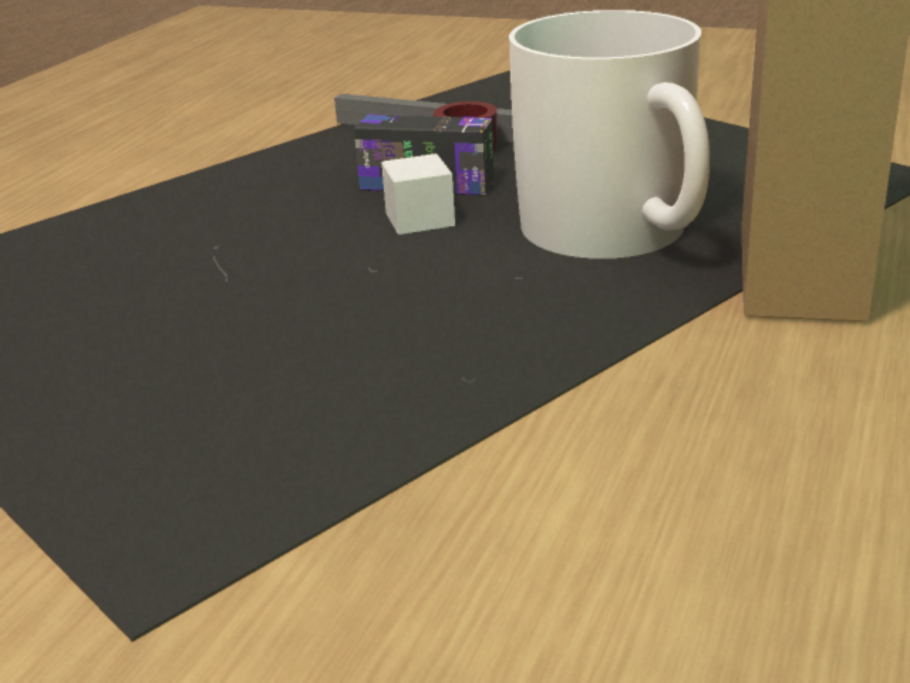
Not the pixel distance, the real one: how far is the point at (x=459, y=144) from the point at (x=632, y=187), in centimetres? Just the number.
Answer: 11
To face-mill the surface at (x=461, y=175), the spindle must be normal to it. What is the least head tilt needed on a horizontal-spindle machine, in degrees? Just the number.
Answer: 0
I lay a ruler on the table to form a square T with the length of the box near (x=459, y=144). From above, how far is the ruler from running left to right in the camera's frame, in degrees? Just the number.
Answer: 74
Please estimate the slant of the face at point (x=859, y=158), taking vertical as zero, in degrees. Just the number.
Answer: 0
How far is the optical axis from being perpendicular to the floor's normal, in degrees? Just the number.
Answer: 29
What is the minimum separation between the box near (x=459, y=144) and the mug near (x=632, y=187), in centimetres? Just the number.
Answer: 3
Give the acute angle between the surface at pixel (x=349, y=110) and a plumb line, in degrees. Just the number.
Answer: 0
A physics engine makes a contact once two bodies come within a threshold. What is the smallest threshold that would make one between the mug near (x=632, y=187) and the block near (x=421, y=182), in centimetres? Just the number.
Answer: 3
